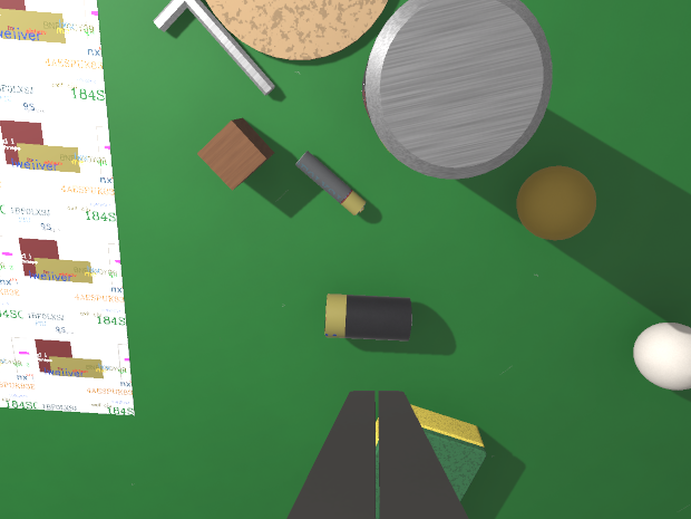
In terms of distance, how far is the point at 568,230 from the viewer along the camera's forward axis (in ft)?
0.797

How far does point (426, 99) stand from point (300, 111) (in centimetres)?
14.4

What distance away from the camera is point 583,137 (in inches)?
10.35

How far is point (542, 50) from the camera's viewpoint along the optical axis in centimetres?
12.8

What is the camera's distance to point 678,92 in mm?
254

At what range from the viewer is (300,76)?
0.257m

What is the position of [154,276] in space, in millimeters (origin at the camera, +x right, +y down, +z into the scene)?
(-117, 10, 297)

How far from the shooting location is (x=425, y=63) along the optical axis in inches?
5.08

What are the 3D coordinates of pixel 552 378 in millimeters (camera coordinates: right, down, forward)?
(137, 79, 314)

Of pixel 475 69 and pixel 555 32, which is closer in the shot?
pixel 475 69

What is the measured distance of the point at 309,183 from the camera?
27.6 cm

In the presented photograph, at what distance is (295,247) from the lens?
0.289 meters

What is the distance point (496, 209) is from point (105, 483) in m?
0.333

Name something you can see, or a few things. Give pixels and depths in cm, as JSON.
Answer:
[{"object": "battery", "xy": [331, 183], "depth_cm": 26.5}, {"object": "ball", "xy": [556, 202], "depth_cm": 23.7}, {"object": "can", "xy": [458, 79], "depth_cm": 13.0}, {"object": "cube", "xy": [235, 153], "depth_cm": 24.6}, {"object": "hex key", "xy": [215, 30], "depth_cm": 24.5}]

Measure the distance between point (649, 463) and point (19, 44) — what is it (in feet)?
1.547
